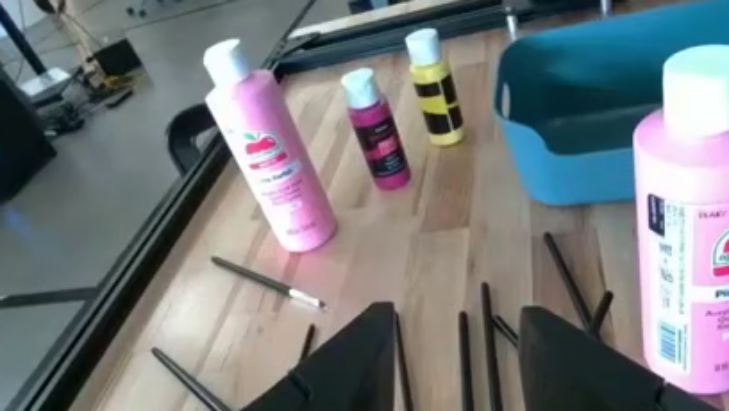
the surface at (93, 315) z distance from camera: 455 mm
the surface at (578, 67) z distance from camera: 461 mm
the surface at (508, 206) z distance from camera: 426 mm
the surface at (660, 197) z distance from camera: 210 mm
